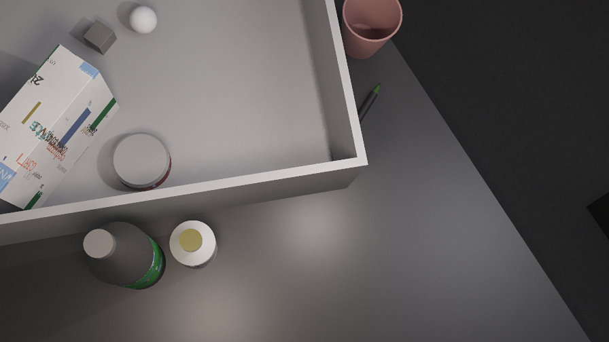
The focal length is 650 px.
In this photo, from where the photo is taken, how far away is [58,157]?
90.8cm

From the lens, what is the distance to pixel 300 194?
0.99m

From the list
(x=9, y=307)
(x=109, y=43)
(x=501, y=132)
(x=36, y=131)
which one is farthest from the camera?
(x=501, y=132)

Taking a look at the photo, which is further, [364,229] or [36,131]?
[364,229]

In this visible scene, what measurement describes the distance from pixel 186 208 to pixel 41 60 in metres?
0.34

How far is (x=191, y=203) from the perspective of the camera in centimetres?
89.8

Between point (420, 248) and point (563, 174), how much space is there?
3.541ft

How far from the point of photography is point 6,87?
994 mm

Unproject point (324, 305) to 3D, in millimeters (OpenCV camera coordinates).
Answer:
(30, 203, 978)

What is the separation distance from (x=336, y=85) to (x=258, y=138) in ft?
0.56

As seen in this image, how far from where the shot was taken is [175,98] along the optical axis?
1.02m

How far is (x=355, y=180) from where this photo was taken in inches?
40.30

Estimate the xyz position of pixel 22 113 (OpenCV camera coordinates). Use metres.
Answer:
(-0.359, -0.073, 0.826)

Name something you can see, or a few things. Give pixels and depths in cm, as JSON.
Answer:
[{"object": "can", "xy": [141, 161], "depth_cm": 95.7}, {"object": "ball", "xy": [143, 20], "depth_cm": 99.7}, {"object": "bottle", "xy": [124, 256], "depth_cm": 73.5}, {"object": "cup", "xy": [368, 25], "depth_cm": 107.5}]

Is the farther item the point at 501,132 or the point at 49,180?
the point at 501,132

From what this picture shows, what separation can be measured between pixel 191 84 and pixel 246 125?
4.31 inches

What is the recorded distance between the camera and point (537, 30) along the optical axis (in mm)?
2003

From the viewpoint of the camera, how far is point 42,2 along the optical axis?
1.03 m
